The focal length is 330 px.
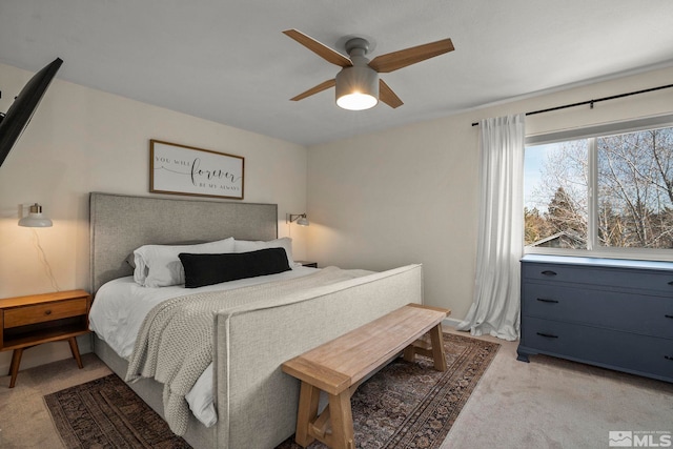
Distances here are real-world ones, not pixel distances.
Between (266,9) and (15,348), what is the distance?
2.85 meters

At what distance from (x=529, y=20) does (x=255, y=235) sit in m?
3.41

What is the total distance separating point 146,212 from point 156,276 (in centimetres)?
83

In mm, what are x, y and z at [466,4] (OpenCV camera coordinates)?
(736, -1246, 1889)

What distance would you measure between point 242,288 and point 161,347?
84 cm

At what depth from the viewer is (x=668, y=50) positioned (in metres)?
2.39

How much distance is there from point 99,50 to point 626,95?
13.3 ft

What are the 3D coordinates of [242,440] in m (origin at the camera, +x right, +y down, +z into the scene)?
(-0.45, 1.02, 1.58)

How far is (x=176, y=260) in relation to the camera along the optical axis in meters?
2.92

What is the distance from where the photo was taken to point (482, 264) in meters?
3.39

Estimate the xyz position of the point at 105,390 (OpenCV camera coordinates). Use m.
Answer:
(-1.61, 1.16, 2.33)

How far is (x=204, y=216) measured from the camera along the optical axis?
371 centimetres

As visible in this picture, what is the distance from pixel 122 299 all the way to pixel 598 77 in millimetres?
4220

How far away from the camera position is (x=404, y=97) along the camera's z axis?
3162 millimetres

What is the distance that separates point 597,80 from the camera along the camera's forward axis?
9.30 feet

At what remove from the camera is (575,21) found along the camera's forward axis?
2.03 meters

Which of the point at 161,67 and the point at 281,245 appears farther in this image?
the point at 281,245

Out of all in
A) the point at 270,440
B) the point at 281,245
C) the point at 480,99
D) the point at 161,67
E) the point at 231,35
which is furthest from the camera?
the point at 281,245

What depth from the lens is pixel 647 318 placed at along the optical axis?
93.1 inches

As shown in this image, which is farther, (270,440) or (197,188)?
(197,188)

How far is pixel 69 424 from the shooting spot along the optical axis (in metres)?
1.97

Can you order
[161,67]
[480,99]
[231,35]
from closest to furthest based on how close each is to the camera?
[231,35] < [161,67] < [480,99]

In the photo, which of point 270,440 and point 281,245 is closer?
point 270,440
